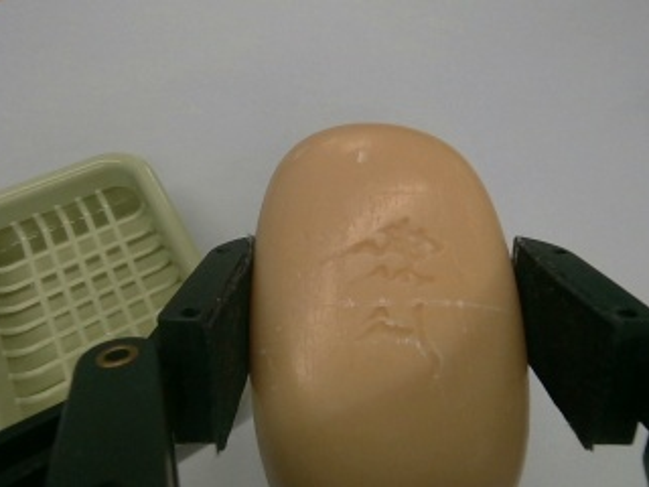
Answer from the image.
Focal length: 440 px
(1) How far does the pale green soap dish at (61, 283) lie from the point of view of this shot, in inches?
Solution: 7.2 in
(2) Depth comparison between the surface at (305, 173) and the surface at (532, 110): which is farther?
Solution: the surface at (532, 110)
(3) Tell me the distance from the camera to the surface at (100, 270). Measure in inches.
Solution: 7.3 in
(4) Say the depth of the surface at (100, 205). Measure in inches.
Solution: 8.0 in
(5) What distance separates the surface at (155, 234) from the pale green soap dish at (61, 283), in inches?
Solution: 1.6 in
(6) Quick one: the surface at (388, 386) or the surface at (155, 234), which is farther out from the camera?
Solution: the surface at (155, 234)
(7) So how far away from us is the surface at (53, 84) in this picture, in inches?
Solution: 10.3 in
